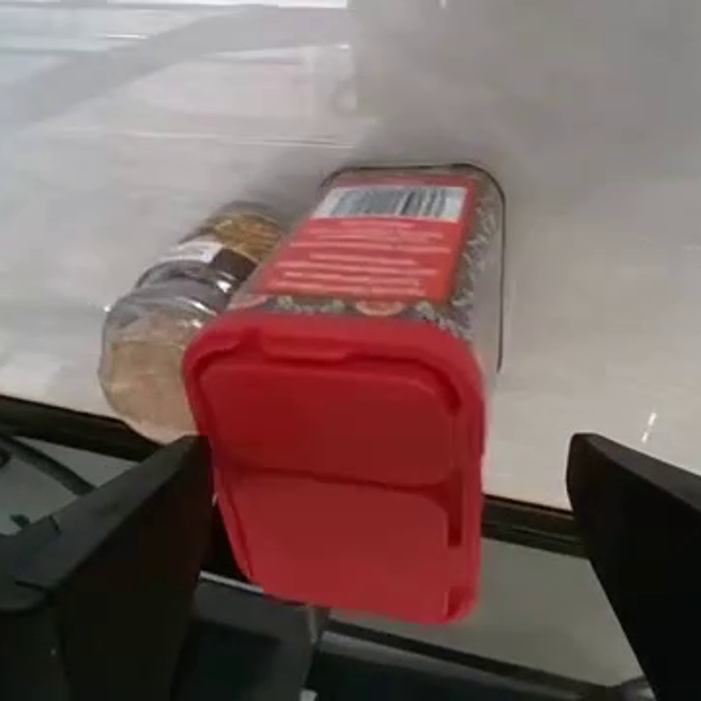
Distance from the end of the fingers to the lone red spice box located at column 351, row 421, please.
The lone red spice box lies roughly 17 mm from the fingertips.
